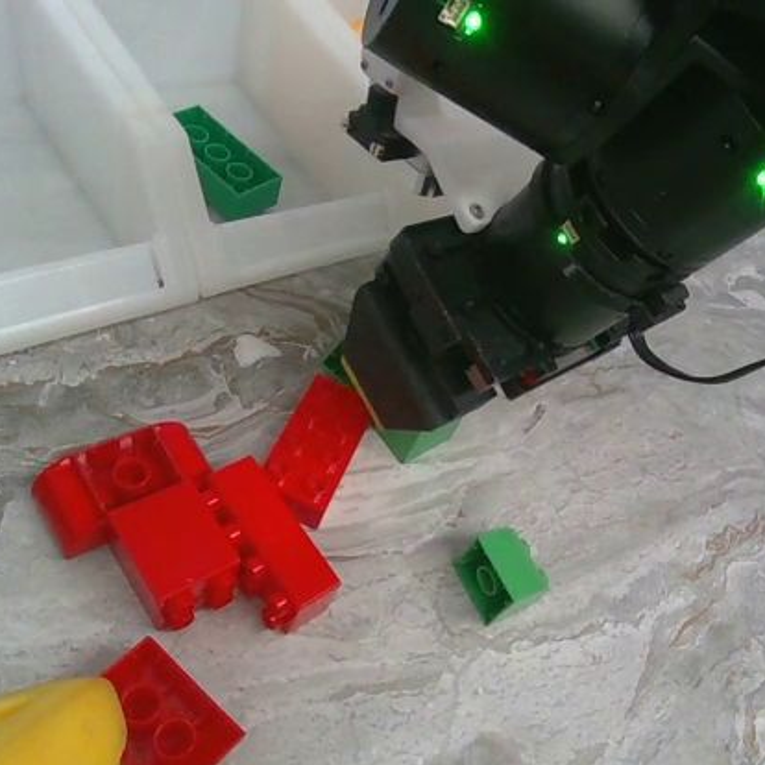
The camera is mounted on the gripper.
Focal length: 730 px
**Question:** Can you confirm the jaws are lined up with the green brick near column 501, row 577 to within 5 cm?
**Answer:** no

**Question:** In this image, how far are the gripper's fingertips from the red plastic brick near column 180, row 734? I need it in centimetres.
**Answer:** approx. 18.2 cm

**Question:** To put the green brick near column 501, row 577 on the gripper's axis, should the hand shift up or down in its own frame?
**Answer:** down

